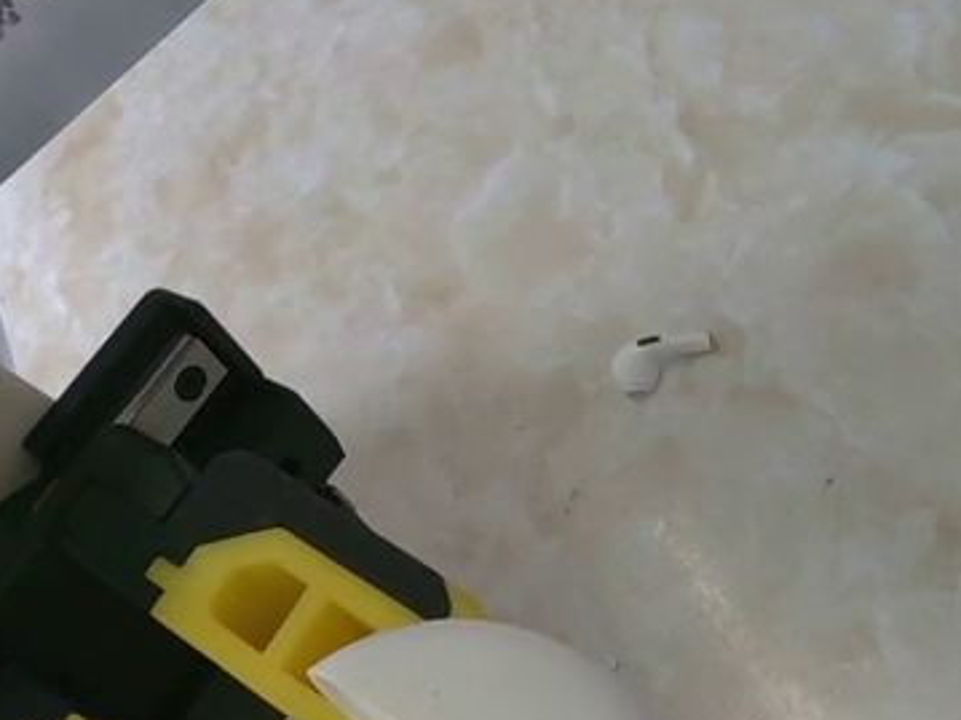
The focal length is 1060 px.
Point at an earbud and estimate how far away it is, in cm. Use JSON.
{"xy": [641, 360], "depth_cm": 34.5}
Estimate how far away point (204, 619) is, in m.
0.135
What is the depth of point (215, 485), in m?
0.143
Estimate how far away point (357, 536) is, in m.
0.137
